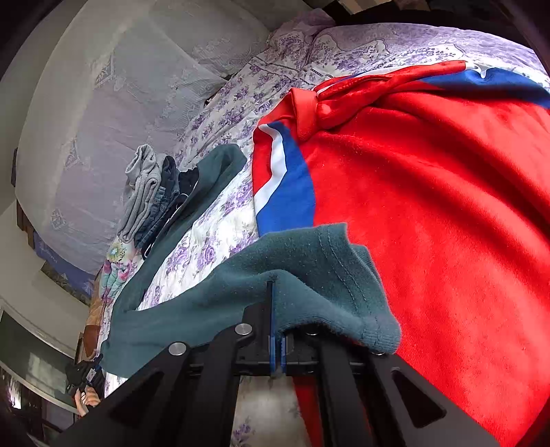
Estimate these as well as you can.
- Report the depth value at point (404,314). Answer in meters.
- 0.072 meters.
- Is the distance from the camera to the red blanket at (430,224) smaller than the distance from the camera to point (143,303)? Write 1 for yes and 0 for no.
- 1
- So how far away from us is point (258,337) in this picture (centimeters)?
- 7.7 centimeters.
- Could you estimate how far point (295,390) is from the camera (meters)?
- 0.084 meters.
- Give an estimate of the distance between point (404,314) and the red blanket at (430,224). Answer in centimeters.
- 4.4 centimeters.
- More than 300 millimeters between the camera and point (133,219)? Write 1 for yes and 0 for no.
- 1
